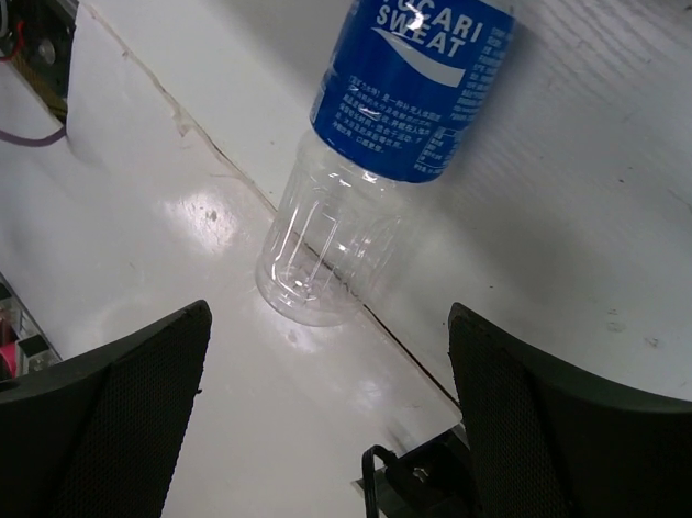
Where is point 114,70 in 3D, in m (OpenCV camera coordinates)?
(-0.181, -0.147, 0.334)

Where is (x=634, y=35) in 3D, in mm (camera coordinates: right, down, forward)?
(108, -83, 160)

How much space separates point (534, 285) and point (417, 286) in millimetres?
63

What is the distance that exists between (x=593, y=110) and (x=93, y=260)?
18.56 inches

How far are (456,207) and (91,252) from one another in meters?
0.40

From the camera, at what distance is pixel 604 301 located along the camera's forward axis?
194 millimetres

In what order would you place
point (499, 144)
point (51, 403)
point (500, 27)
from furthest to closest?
point (499, 144) → point (500, 27) → point (51, 403)

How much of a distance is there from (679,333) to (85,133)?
0.45 m

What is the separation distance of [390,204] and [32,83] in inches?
15.45

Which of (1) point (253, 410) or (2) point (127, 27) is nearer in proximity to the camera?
(2) point (127, 27)

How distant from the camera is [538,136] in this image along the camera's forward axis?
188 millimetres

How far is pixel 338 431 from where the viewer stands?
1.041 feet

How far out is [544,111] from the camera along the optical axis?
18.4 centimetres

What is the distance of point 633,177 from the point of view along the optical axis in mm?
174

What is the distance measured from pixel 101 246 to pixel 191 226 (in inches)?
6.38

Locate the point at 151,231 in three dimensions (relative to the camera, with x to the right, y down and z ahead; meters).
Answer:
(-0.171, -0.024, 0.375)

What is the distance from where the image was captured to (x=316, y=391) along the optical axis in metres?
0.32

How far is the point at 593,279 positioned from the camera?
194 mm

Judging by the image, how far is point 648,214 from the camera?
0.573ft

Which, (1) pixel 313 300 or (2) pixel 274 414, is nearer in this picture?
(1) pixel 313 300

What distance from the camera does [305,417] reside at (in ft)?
1.09

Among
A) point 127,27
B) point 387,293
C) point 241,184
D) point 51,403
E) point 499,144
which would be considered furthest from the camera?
point 127,27
